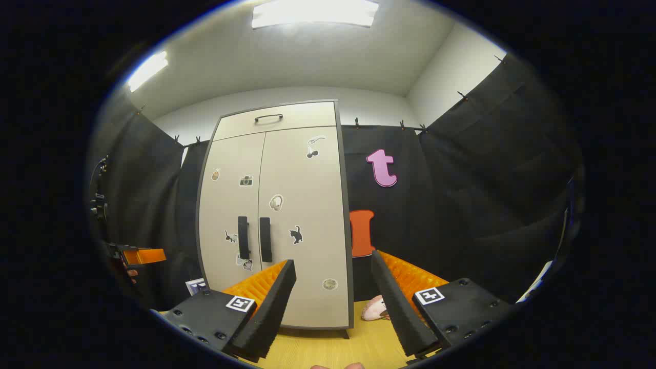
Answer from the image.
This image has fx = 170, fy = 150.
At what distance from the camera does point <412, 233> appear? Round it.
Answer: 86 cm
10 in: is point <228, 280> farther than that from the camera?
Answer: yep
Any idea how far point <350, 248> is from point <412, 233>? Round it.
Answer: 63 cm
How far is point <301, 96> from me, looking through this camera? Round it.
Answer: 187 cm
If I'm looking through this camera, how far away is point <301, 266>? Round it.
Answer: 42 cm
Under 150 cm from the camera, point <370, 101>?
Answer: nope
